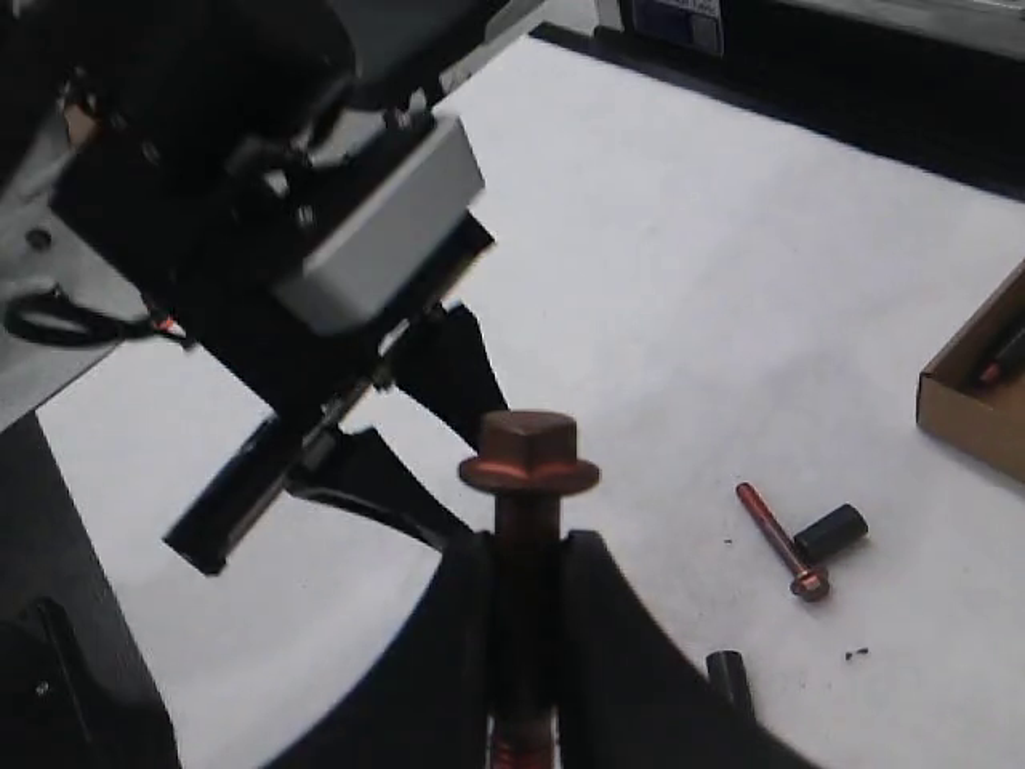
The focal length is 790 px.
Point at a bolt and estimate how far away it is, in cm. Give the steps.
Pixel: (809, 585)
Edge pixels: (745, 508), (823, 597)
Size in pixels = sqrt((823 - 745)**2 + (597 - 508)**2) = 118 px
True size ~ 6.3 cm
Distance = focal length * true size / size in pixels = 790 * 6.3 / 118 = 42.2 cm
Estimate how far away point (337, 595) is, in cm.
48.9
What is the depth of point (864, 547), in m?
0.41
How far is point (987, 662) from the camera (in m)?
0.36
